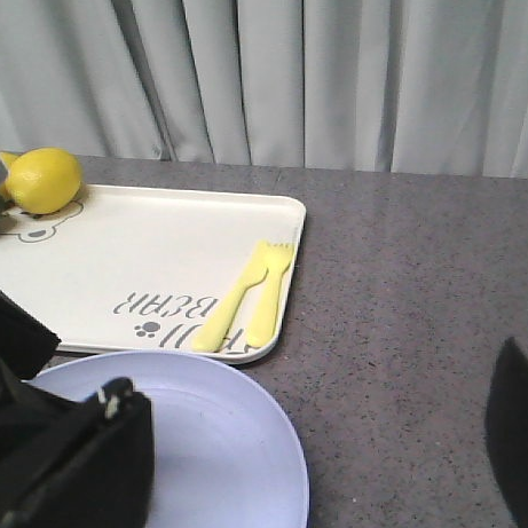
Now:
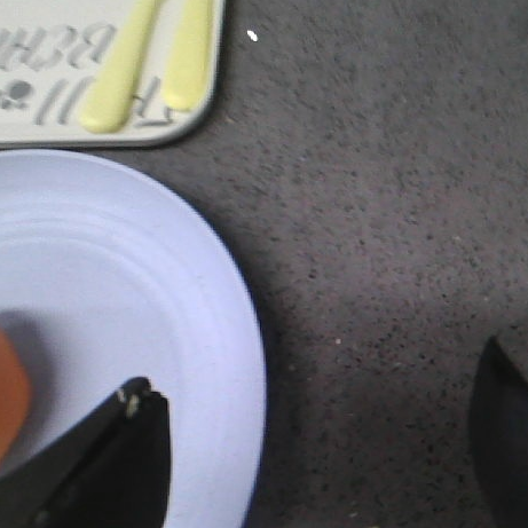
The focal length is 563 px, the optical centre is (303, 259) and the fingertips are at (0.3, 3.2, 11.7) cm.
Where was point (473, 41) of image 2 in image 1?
[443, 330]
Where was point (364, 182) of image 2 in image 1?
[374, 402]
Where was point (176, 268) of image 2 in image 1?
[246, 434]
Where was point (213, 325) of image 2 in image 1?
[270, 471]
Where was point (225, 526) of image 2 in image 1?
out of view
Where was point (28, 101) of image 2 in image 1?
[155, 333]
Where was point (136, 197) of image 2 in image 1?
[224, 385]
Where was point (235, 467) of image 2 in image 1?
out of view
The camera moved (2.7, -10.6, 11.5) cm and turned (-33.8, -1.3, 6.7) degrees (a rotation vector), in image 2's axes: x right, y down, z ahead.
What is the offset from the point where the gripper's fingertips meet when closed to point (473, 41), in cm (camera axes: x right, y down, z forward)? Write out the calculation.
Same point in image 1: (443, 330)
Lens distortion: small
Corrected for the turn = (443, 330) rotated by (33.8, 1.3, -6.7) degrees = (461, -44)
Parallax in y = -44 - 41 = -85 px
Pixels from centre = -44 - 259 = -303 px
Depth = (focal length * move down - pixels from centre * move ahead) / parallax = (563 * (-10.6) - (-303) * 11.5) / (-85) = (-5967.8 - (-3484.5)) / (-85) = -2483.3 / (-85) = 29.2 cm
Right of the camera ~ 8.8 cm
Down from the camera ~ -11.2 cm
From the fingertips = (right, down, depth) - fingertips = (8.8, -11.2, 29.2) - (0.3, 3.2, 11.7) = (8.5, -14.4, 17.5) cm
Between the fingers? no
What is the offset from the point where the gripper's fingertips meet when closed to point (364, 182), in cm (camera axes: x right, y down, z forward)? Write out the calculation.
Same point in image 1: (374, 402)
Lens distortion: small
Corrected for the turn = (374, 402) rotated by (33.8, 1.3, -6.7) degrees = (386, 49)
Parallax in y = 49 - 182 = -133 px
Pixels from centre = 49 - 259 = -210 px
Depth = (focal length * move down - pixels from centre * move ahead) / parallax = (563 * (-10.6) - (-210) * 11.5) / (-133) = (-5967.8 - (-2415)) / (-133) = -3552.8 / (-133) = 26.7 cm
Right of the camera = (x - centre x) * depth / focal length = (364 - 303) * 26.7 / 563 = 2.9 cm
Down from the camera = (y - centre y) * depth / focal length = (182 - 259) * 26.7 / 563 = -3.7 cm
From the fingertips = (right, down, depth) - fingertips = (2.9, -3.7, 26.7) - (0.3, 3.2, 11.7) = (2.6, -6.9, 15.0) cm
Between the fingers? no
